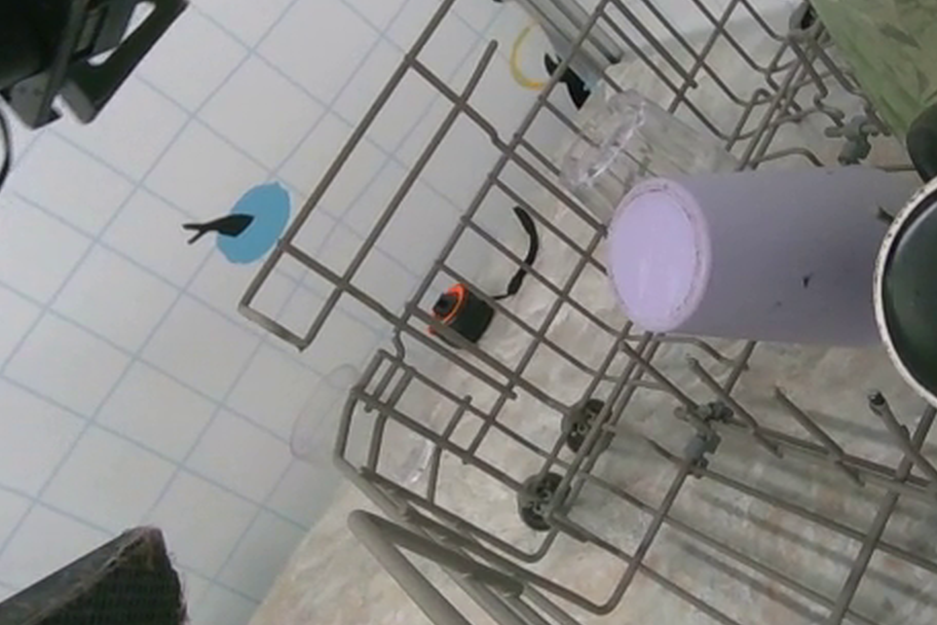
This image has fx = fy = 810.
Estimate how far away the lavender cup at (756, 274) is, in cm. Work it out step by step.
Actual size ~ 6.6 cm
Opposite edges: (753, 339), (762, 169)
Size in pixels = sqrt((762 - 753)**2 + (339 - 169)**2) = 170 px
Depth = focal length * actual size / size in pixels = 810 * 6.6 / 170 = 31.4 cm
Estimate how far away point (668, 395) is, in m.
0.493
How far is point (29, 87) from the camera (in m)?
0.302
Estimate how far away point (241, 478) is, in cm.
76.4
